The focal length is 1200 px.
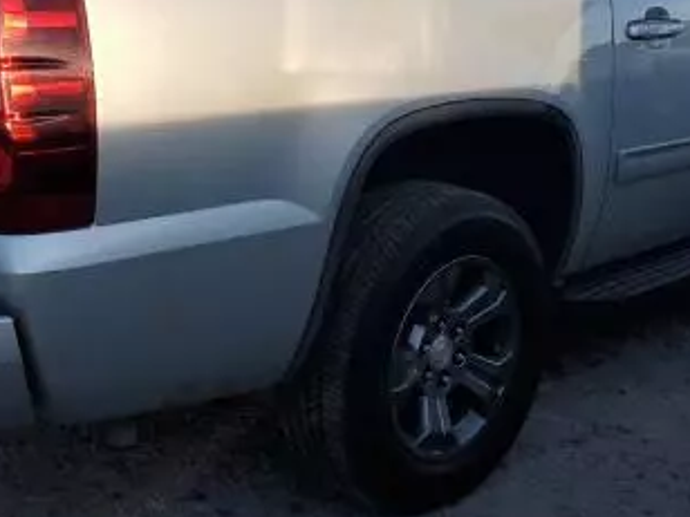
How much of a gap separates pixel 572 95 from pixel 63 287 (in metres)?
1.55

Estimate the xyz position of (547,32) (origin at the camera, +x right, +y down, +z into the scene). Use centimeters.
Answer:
(52, -58, 309)

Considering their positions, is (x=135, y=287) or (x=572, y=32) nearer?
(x=135, y=287)

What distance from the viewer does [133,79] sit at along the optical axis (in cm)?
223

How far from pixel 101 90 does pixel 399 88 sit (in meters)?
0.77

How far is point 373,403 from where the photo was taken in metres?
2.85

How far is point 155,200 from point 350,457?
88 cm

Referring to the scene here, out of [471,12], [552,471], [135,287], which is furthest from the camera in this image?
[552,471]

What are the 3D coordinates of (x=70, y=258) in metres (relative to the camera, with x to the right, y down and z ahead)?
(-0.51, 0.00, 2.23)

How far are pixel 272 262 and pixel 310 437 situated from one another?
0.55 metres

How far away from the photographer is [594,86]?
128 inches

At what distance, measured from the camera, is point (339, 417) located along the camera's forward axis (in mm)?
2808

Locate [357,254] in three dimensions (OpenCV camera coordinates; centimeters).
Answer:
(3, -1, 281)

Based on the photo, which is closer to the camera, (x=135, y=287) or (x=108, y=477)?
(x=135, y=287)

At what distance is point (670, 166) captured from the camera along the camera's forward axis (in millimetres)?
3658

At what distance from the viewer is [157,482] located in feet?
10.6

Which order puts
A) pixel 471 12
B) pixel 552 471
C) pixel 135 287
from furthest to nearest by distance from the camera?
pixel 552 471 → pixel 471 12 → pixel 135 287

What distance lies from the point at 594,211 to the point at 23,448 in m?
1.73

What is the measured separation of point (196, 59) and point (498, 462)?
4.98 feet

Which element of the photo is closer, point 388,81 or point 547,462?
point 388,81

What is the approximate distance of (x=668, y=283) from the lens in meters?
3.72

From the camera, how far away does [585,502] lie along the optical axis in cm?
323

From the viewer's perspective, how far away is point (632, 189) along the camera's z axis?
3538 millimetres
